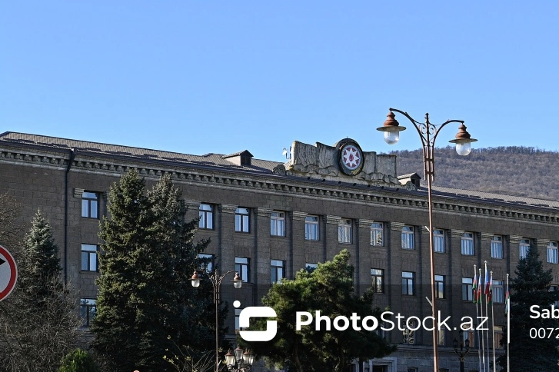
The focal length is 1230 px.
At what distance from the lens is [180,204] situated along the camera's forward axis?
60732 millimetres

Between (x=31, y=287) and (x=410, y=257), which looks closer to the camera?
(x=31, y=287)

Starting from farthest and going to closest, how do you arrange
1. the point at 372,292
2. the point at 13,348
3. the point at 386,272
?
the point at 386,272, the point at 372,292, the point at 13,348

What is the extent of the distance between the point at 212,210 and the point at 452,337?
18989 millimetres

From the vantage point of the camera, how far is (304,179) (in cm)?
7500

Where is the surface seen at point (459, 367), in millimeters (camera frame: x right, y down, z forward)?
(11442, 11565, 78454)

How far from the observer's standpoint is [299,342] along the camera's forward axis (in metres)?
60.0

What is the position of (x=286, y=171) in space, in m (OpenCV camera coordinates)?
(0.42, -0.86, 74.75)

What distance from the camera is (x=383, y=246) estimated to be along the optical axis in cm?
7873

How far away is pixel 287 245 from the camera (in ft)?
245

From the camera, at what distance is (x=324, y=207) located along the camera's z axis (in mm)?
76366

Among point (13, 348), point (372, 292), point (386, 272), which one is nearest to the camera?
point (13, 348)

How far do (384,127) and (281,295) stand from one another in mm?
29950

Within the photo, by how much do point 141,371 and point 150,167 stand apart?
624 inches

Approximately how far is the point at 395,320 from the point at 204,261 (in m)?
21.0

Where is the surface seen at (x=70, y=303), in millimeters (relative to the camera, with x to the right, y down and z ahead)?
(-9853, 5561, 58177)

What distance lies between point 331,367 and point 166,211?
11430mm

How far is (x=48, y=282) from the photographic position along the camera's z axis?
57.4 meters

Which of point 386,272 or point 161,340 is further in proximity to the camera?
point 386,272

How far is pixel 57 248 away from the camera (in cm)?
6053

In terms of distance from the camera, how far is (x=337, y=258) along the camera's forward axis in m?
62.2

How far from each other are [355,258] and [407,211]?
5.27m
